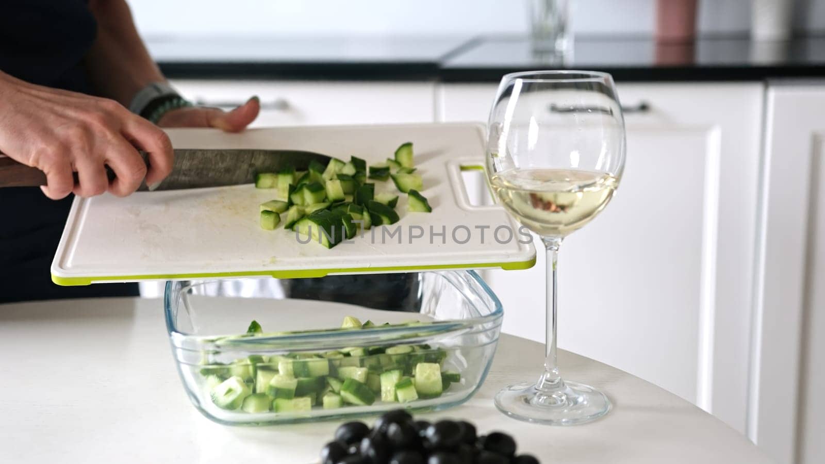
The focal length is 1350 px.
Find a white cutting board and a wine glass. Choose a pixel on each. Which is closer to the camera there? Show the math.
White cutting board: at (279, 252), depth ~ 89.9 cm
Wine glass: at (554, 200), depth ~ 79.5 cm
Comparison: 79.5 < 89.9
Closer to the camera: wine glass
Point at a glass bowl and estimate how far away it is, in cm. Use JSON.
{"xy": [330, 350], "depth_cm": 78.1}
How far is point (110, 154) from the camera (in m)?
0.932
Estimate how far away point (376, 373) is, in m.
0.800
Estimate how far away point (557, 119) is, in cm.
79.7
